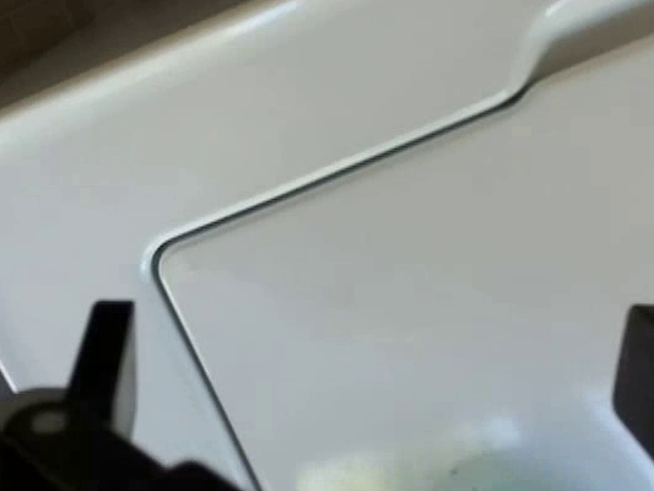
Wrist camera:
Q: Guess how far the point at [387, 190] is from the lens.
A: 39.5 cm
B: 74.8 cm
A: A: 39.5 cm
Q: What's the z-distance of the point at [468, 269] from the camera?
A: 41.1 cm
B: 82.6 cm
A: A: 41.1 cm
Q: Estimate how far from the lens the point at [247, 181] is.
A: 38.7 cm
B: 22.1 cm
C: 7.2 cm
D: 12.6 cm
A: A: 38.7 cm
